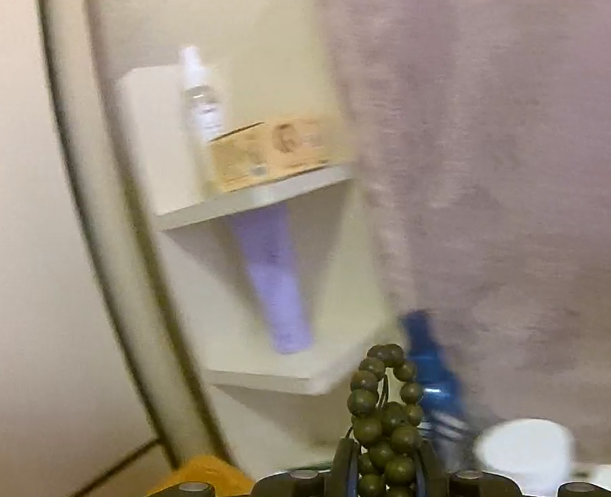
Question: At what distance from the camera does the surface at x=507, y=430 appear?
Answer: 314 mm

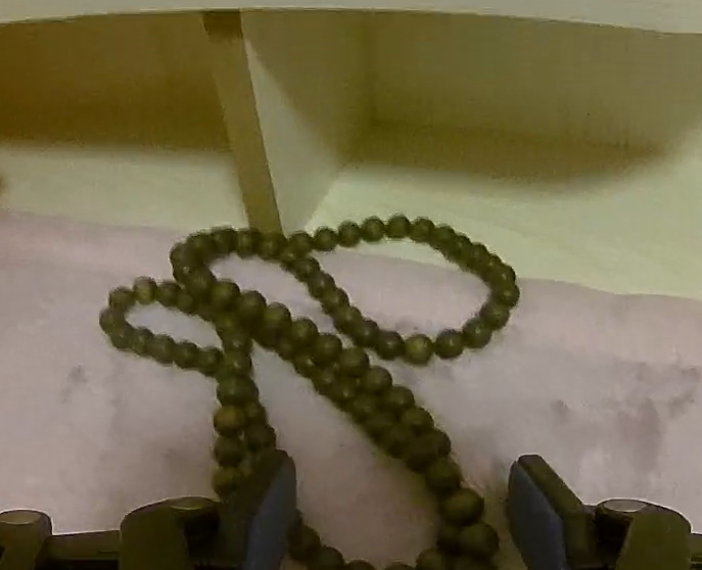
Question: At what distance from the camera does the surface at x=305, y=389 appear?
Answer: 200 mm

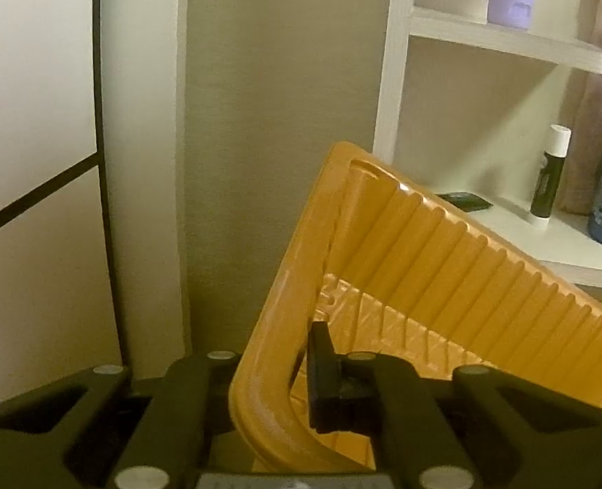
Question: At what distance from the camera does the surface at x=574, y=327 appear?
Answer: 269 mm

